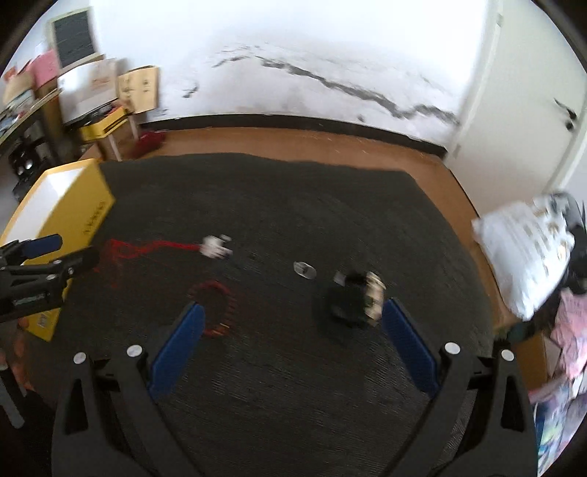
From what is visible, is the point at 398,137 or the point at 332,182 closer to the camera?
the point at 332,182

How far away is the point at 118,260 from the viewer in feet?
0.864

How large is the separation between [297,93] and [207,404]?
1.561 m

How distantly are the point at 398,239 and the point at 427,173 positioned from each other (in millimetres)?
1309

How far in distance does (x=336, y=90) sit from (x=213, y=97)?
83.3cm

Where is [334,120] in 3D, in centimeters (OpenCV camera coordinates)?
(27.3, -81.9, 137.2)

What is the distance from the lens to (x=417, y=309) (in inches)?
9.98

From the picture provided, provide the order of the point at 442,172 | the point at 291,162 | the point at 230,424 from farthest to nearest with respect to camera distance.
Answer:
the point at 442,172, the point at 291,162, the point at 230,424

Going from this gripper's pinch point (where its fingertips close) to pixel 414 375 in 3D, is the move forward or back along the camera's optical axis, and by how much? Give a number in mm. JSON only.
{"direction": "back", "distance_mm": 60}

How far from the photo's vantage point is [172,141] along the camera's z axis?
1.320m

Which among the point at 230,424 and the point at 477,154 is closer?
the point at 230,424

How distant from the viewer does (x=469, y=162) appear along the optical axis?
113.7 centimetres

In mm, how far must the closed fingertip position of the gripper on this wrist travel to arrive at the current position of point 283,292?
136

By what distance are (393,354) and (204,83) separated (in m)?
1.689

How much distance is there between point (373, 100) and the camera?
1.233 metres

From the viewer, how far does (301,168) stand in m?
0.415

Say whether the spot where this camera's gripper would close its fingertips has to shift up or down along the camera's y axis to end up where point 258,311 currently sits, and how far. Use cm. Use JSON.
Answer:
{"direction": "down", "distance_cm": 4.5}

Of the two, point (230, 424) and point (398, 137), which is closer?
point (230, 424)

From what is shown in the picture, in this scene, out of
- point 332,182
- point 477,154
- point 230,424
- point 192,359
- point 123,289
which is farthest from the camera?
point 477,154

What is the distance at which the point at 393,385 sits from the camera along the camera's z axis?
0.195 metres

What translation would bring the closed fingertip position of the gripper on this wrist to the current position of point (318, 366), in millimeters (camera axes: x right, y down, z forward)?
(25, 97, 81)

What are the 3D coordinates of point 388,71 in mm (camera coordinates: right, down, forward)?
(608, -1085, 1048)

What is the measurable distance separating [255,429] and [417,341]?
195 millimetres

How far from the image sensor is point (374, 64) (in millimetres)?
1025

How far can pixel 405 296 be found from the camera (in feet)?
0.871

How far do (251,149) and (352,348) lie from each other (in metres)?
1.270

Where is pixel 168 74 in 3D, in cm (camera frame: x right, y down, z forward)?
(-88.0, -116.0, 106.5)
